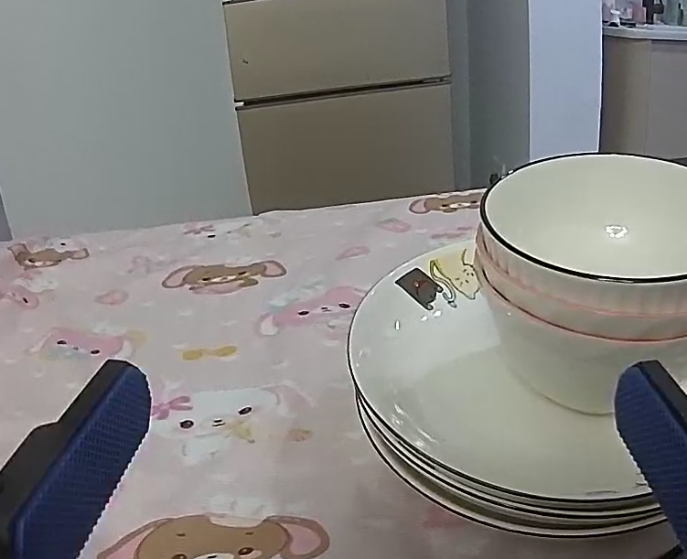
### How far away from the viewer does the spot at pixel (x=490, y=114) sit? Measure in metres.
about 1.71 m

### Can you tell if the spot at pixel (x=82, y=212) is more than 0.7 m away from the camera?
yes

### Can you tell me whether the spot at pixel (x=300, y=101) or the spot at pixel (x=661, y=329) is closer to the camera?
the spot at pixel (x=661, y=329)

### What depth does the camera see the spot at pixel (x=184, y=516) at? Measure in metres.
about 0.23 m

